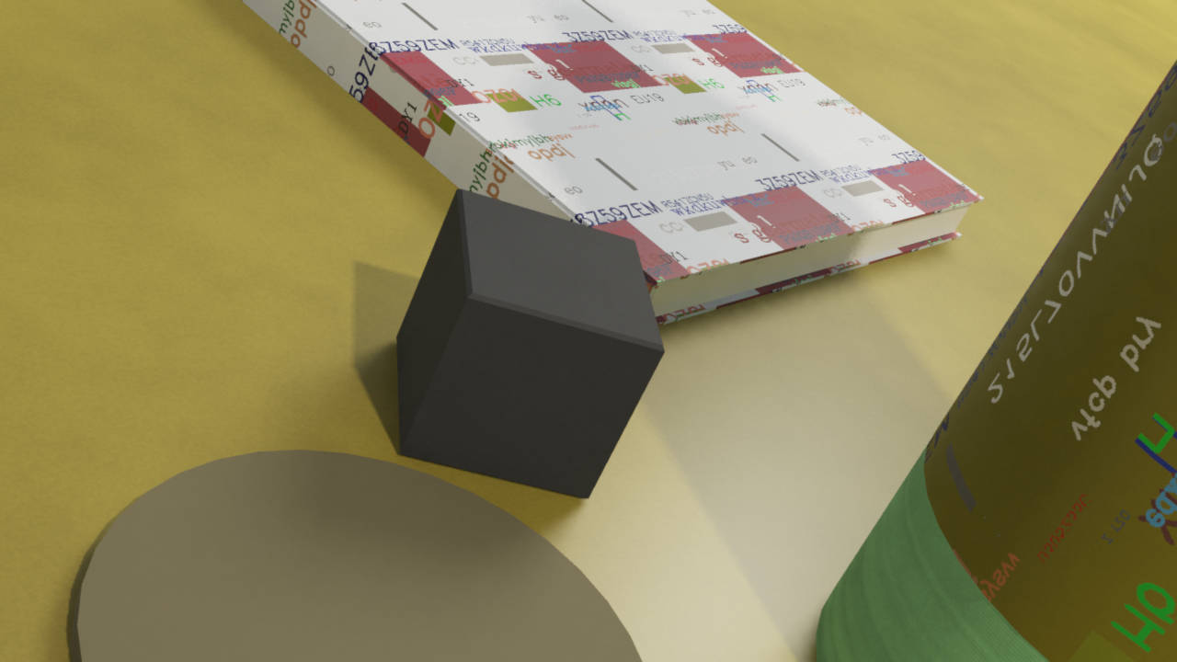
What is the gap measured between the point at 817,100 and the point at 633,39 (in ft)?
0.200

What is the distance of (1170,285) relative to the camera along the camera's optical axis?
215 millimetres

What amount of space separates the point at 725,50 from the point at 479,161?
139mm

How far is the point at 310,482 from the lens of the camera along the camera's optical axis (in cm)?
25.6

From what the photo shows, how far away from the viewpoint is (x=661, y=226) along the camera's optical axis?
360mm

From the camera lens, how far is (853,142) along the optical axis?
0.454 meters

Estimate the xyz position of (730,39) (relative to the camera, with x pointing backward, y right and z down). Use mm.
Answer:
(-486, 44, -90)

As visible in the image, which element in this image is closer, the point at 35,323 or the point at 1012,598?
the point at 1012,598

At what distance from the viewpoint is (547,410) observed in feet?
0.901

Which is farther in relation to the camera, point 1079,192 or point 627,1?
point 1079,192

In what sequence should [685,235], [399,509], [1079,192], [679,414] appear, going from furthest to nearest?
1. [1079,192]
2. [685,235]
3. [679,414]
4. [399,509]

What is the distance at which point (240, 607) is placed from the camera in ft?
0.746

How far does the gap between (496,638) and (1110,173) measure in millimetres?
117

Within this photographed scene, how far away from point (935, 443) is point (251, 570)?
11.3 centimetres

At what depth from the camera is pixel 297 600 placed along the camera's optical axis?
233mm

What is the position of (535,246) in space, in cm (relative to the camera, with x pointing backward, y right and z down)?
(-28.1, -0.9, -1.5)

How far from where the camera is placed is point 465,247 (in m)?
0.272

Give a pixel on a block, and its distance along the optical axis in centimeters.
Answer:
(524,347), 26.6 centimeters
